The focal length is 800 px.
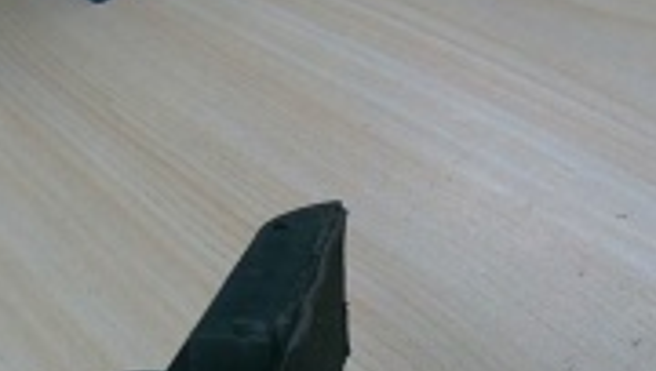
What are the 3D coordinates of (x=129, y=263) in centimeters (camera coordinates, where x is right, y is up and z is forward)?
(-4.5, -1.8, 19.3)

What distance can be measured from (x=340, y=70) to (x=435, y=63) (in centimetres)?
2.6

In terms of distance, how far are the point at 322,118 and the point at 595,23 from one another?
2.99 inches

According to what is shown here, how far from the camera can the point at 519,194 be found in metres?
0.173

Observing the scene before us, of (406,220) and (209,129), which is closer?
(406,220)

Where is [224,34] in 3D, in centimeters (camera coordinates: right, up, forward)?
(-2.9, 4.5, 24.3)

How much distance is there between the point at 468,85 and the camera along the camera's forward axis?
0.200 meters

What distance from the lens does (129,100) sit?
23.4 centimetres

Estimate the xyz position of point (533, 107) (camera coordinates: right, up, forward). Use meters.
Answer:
(0.051, 0.019, 0.189)

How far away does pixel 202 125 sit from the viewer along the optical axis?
219 millimetres

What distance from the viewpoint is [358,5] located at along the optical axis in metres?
0.235

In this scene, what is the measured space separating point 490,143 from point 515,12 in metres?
0.049

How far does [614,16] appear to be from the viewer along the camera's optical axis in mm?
203

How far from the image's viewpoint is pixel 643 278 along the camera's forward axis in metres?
0.150

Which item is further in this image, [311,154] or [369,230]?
[311,154]

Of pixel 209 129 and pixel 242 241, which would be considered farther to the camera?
pixel 209 129

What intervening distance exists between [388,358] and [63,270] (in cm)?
8.5

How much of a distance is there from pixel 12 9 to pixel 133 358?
0.159m

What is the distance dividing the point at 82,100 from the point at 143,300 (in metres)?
0.080

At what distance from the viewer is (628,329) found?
144 millimetres

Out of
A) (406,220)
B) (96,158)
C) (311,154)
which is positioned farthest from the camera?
(96,158)

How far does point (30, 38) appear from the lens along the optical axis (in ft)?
0.886

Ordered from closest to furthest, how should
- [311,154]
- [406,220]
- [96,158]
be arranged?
[406,220] < [311,154] < [96,158]
